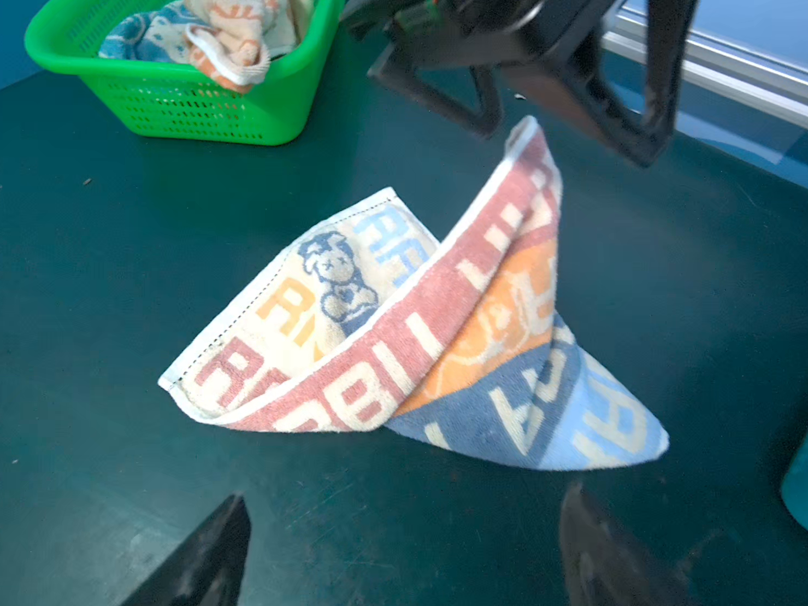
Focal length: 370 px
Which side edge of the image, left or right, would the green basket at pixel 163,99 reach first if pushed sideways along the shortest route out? left
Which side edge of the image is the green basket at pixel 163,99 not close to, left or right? right
